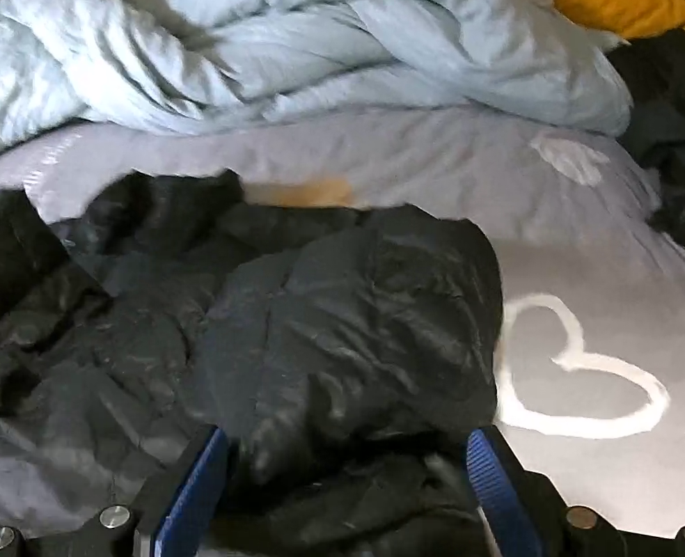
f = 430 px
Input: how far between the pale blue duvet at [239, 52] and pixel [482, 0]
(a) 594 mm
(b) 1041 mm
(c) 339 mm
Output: (c) 339 mm
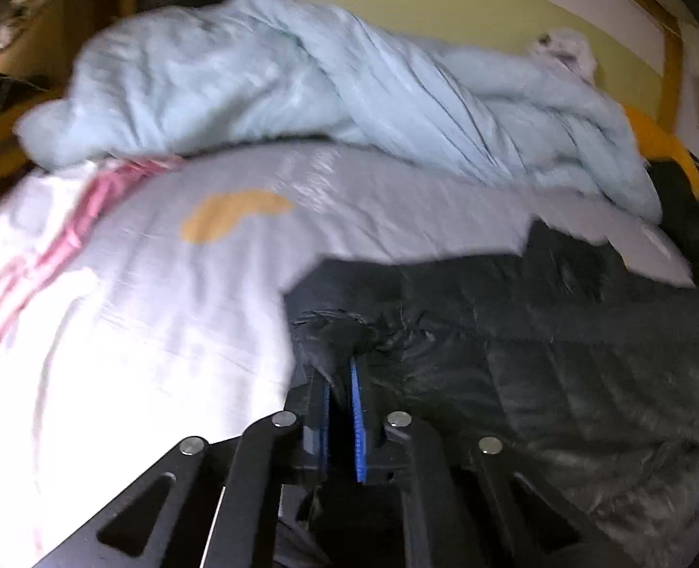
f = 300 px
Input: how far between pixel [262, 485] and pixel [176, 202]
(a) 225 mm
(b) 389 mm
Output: (b) 389 mm
